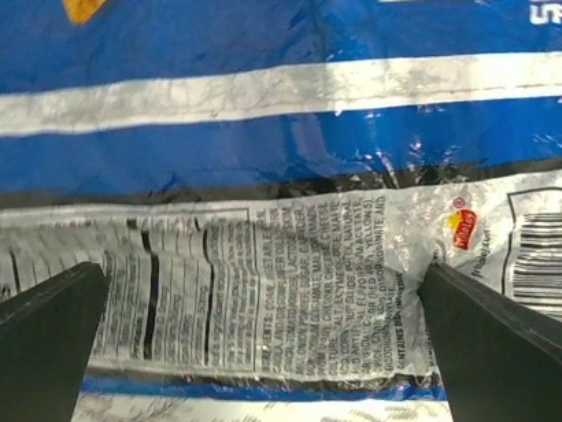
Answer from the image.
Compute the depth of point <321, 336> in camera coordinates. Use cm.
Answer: 14 cm
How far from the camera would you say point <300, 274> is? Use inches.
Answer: 5 in
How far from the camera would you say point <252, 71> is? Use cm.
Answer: 13 cm
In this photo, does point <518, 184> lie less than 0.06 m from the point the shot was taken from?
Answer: No
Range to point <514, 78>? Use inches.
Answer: 5 in
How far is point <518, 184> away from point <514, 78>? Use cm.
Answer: 3 cm
